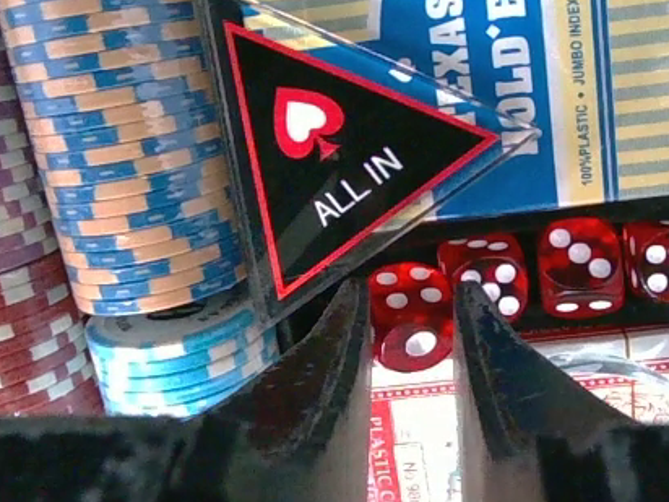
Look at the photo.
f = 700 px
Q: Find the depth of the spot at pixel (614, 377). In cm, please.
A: 15.1 centimetres.
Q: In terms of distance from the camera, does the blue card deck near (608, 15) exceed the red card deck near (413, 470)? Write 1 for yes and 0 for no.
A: 0
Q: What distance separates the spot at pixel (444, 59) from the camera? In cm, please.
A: 13.5 centimetres.
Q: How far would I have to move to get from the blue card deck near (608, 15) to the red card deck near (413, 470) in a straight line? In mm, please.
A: 112 millimetres.
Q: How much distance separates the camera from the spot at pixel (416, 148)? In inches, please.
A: 5.4 inches.
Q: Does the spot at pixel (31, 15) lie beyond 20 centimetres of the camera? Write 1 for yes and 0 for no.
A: 0
